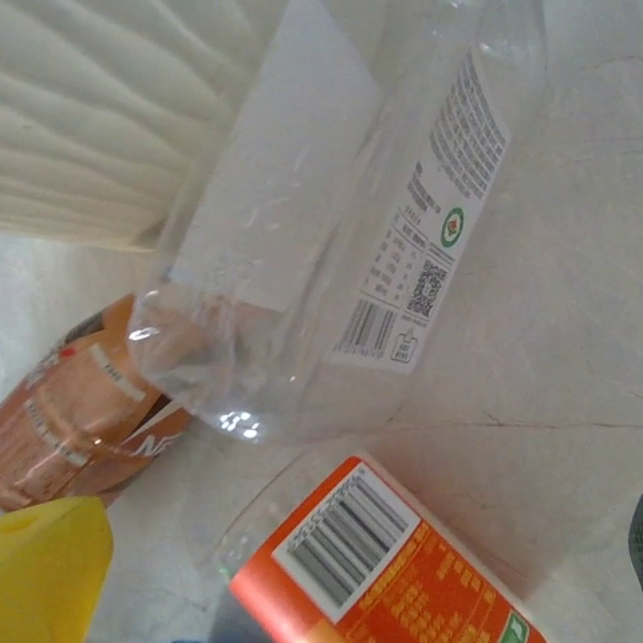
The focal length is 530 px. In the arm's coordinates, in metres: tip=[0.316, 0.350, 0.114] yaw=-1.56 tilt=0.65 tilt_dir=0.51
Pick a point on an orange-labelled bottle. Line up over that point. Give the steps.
Orange-labelled bottle: pixel (382, 583)
Spot straight below the gripper: (466, 449)
Error right in the image ≈ -0.013 m
Error up in the image ≈ -0.028 m
Image right, in the arm's axes = (cos(yaw), sin(yaw)) = (cos(-1.56), sin(-1.56)) = (0.011, -1.000)
Image up, in the arm's axes = (-sin(yaw), cos(yaw)) = (1.000, 0.011)
Move = error right * image right + error up * image up = -0.013 * (0.011, -1.000) + (-0.028) * (1.000, 0.011) = (-0.028, 0.013) m
New position = tip + move = (0.316, 0.350) + (-0.028, 0.013) = (0.288, 0.363) m
Distance to move = sqrt((-0.028)^2 + 0.013^2) = 0.031 m
Lined up before moving (within 0.02 m)? 0.031 >= 0.02, so no
